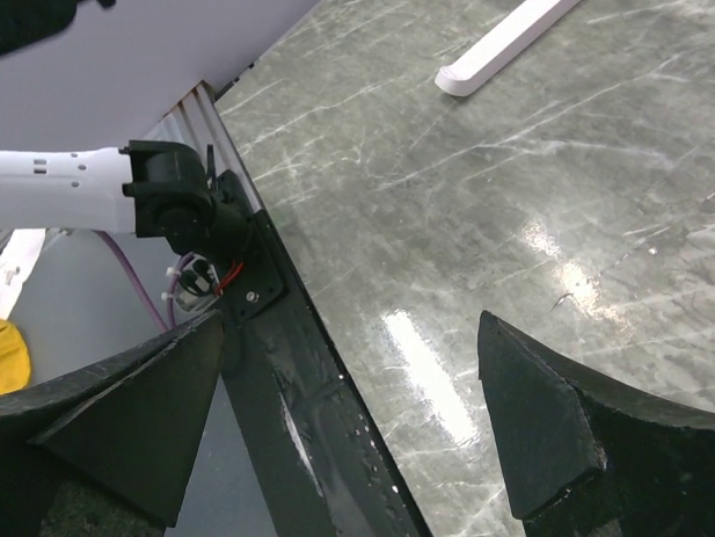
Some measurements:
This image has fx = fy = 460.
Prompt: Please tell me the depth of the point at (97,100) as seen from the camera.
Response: 62.7 cm

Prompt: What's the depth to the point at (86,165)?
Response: 37.6 cm

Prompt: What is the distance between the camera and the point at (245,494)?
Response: 41.9 cm

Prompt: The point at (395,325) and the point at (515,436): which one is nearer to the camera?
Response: the point at (515,436)

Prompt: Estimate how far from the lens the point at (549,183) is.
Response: 38.1 cm

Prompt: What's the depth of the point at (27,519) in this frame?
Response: 6.8 cm

